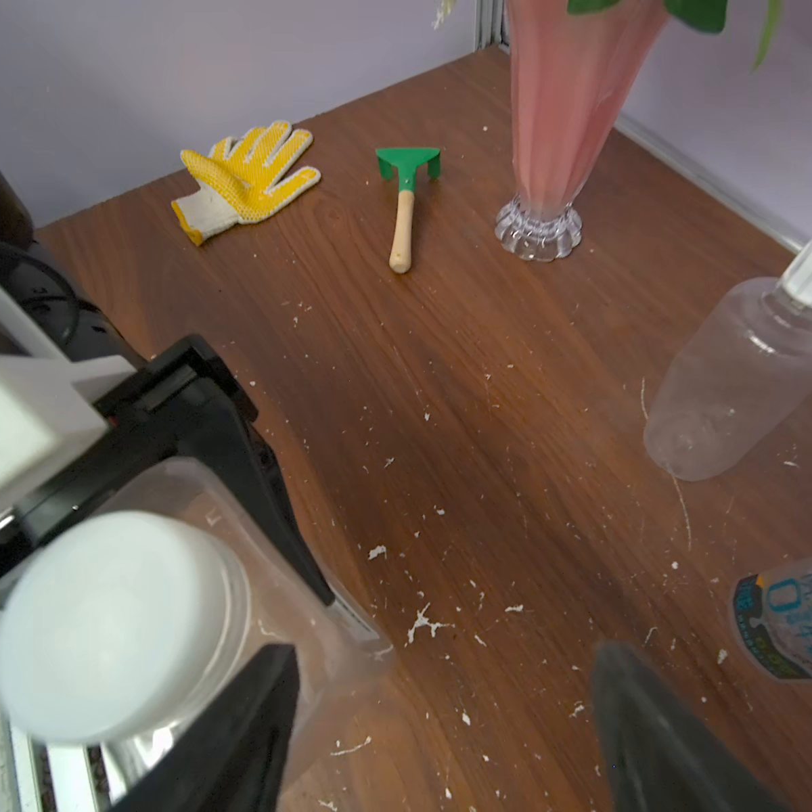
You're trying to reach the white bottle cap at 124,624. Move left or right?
Left
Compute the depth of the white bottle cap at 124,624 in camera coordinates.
83 mm
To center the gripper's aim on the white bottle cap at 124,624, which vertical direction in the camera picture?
Up
